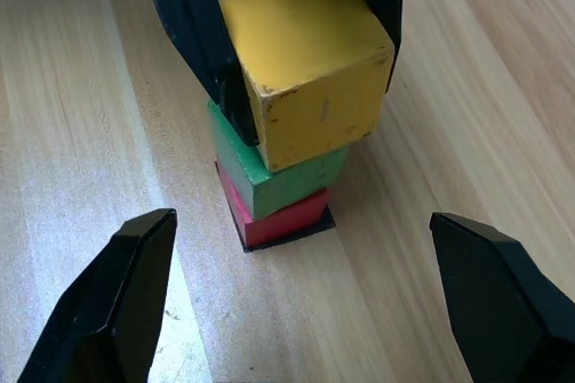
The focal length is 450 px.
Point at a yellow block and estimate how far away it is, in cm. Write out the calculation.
Pixel: (313, 49)
Edges: (247, 85), (387, 35)
Apparent span = sqrt((387 - 247)**2 + (85 - 35)**2) = 149 px
True span ~ 4.1 cm
Depth = focal length * true span / apparent span = 450 * 4.1 / 149 = 12.4 cm
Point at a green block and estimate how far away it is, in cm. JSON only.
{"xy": [268, 192], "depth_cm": 16.6}
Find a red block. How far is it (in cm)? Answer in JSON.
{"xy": [303, 213], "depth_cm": 20.8}
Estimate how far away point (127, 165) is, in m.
0.243
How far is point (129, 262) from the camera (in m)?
0.095
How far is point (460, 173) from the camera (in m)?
0.245
